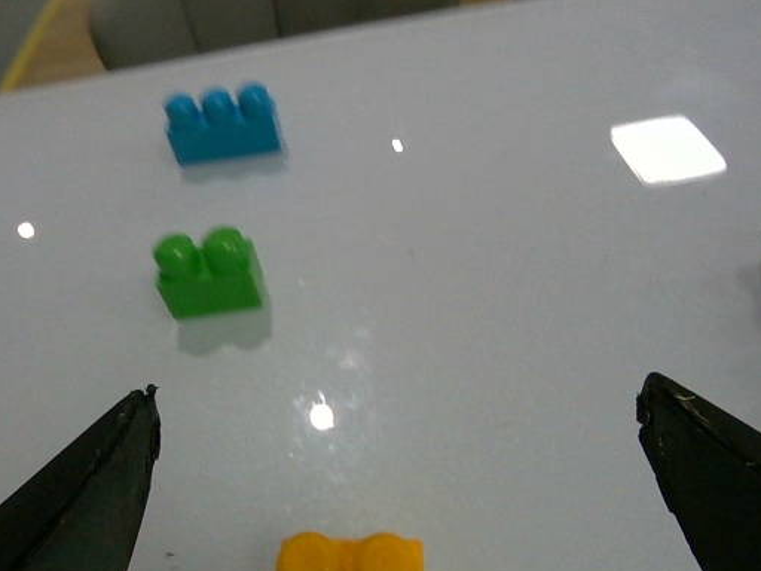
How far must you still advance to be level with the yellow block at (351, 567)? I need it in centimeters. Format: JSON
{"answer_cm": 7.2}
